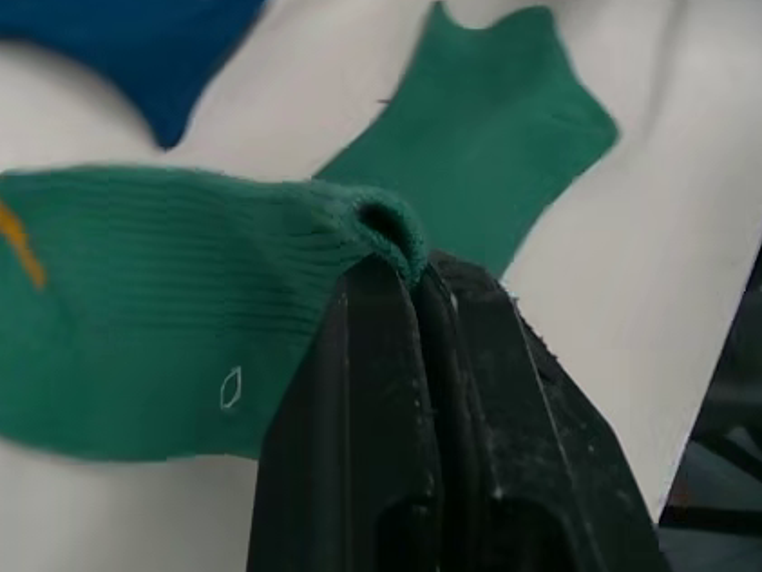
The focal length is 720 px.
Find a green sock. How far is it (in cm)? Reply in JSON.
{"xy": [491, 123], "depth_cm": 29.6}
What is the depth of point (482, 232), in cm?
26.8
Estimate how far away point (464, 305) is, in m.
0.076
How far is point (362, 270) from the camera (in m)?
0.081
